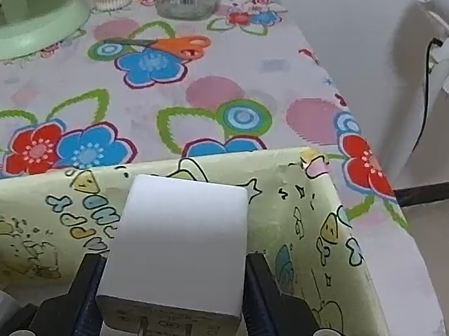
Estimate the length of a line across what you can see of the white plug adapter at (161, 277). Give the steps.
Real size: about 3.7 cm
Edge pixels: (105, 270), (243, 288)
Apparent size = sqrt((243 - 105)^2 + (288 - 270)^2) = 139 px
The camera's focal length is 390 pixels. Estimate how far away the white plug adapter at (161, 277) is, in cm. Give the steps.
Distance = focal length * real size / apparent size = 390 * 3.7 / 139 = 10.4 cm
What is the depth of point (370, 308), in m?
0.115
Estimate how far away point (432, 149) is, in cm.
92.4
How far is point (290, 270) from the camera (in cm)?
18.1
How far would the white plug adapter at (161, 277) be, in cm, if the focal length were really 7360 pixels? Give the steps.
Distance = focal length * real size / apparent size = 7360 * 3.7 / 139 = 195.9 cm
